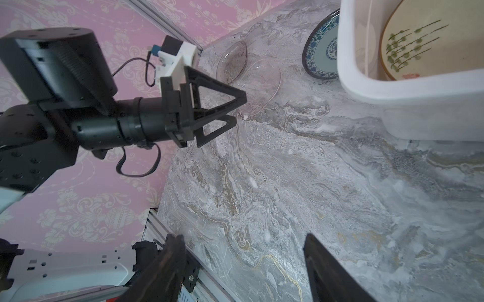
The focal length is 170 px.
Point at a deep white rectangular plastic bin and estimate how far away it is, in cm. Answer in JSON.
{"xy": [412, 98], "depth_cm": 11.5}
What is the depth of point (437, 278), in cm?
19.9
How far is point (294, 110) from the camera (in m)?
0.383
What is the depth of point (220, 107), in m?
0.207
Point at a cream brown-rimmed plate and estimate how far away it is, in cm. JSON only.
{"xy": [432, 36], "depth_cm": 20.8}
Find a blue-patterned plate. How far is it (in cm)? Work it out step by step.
Pixel: (320, 47)
Endpoints: (319, 78), (321, 21)
Size in the image = √((321 − 319)² + (78 − 21)²) = 57 px
True size ≈ 12.9 cm
Depth = focal length × true size / size in the image = 170 × 12.9 / 57 = 38.5 cm
